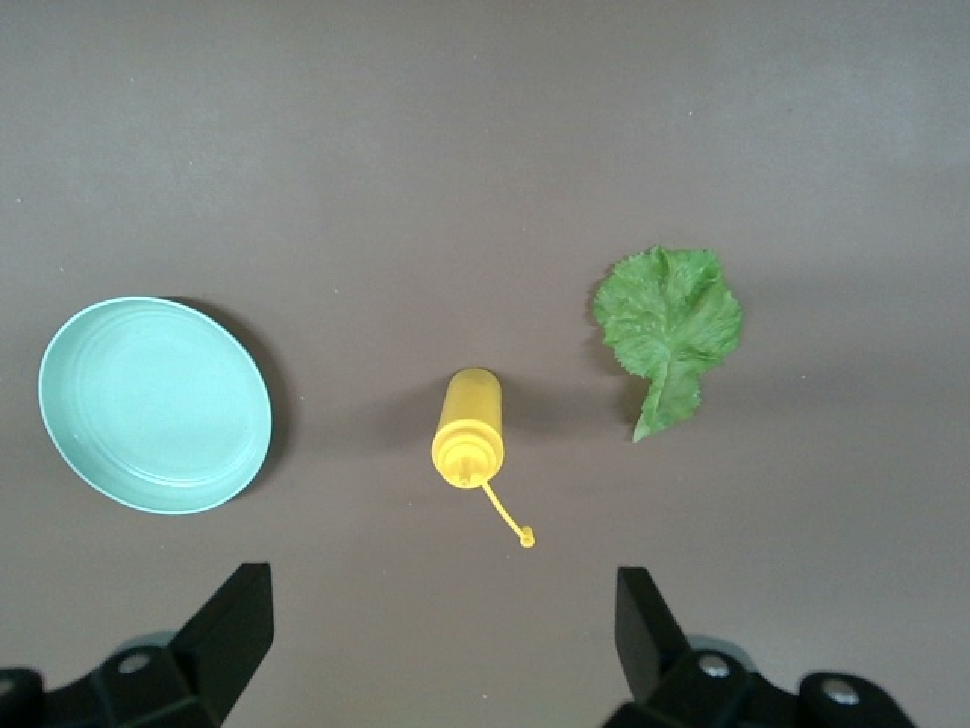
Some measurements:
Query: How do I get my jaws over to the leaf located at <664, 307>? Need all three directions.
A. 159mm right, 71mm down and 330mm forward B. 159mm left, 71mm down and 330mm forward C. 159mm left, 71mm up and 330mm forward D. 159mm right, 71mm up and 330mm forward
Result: D
